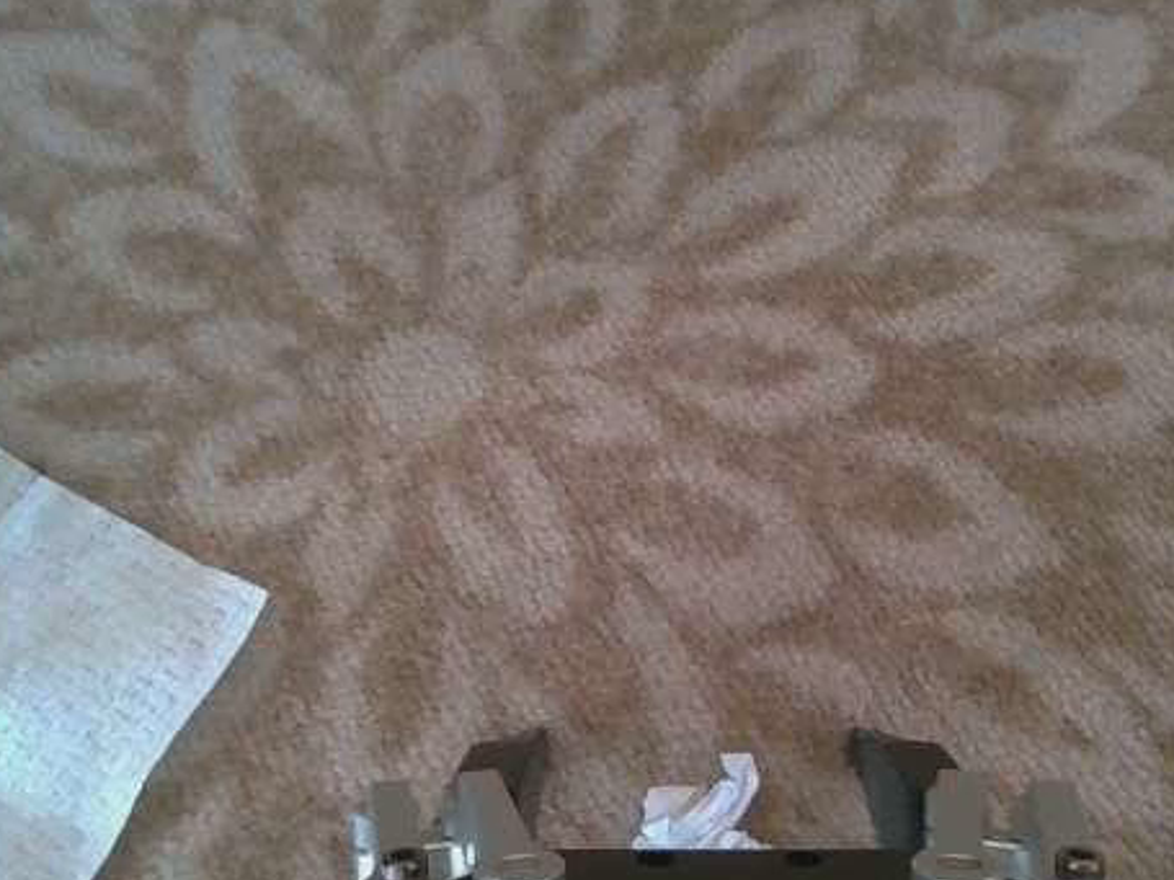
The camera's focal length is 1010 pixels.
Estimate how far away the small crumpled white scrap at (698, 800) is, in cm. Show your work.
Physical size ≈ 2.4 cm
Opposite edges: (646, 800), (752, 800)
Size in the image = 752 − 646 = 106 px
Distance from the camera = focal length × physical size / size in the image = 1010 × 2.4 / 106 = 22.9 cm
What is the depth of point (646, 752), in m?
0.230
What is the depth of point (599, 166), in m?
0.286
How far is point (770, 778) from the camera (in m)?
0.229
